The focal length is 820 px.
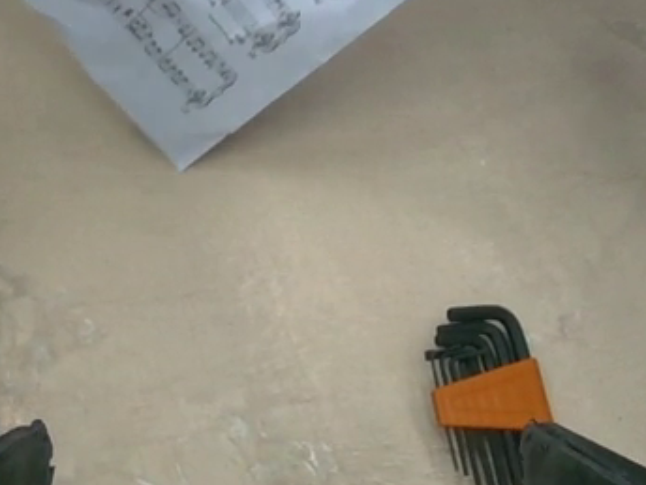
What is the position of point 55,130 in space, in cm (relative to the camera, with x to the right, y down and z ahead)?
(-14.6, -6.1, 43.9)

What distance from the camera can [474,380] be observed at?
13.37 inches

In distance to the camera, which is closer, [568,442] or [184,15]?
[568,442]

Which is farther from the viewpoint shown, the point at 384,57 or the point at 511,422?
the point at 384,57

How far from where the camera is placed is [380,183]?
40.9 cm

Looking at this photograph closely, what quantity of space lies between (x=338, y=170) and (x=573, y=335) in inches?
5.45

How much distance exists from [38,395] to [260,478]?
0.110 meters

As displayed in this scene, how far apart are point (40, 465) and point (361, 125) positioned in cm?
31.3

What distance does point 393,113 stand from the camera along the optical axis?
42.8cm

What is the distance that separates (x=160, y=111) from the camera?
403mm

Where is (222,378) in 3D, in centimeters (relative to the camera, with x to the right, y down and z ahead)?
(-4.6, 6.1, 36.6)

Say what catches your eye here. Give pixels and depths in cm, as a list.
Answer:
- hex keys [483,401]: 33.7 cm

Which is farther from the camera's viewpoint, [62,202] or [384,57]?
[384,57]

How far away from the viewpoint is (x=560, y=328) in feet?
1.204

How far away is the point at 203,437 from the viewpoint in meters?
0.354

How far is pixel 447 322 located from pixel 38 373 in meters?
0.189

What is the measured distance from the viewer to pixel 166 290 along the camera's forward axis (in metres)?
0.389

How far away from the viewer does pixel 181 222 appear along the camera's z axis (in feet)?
1.333
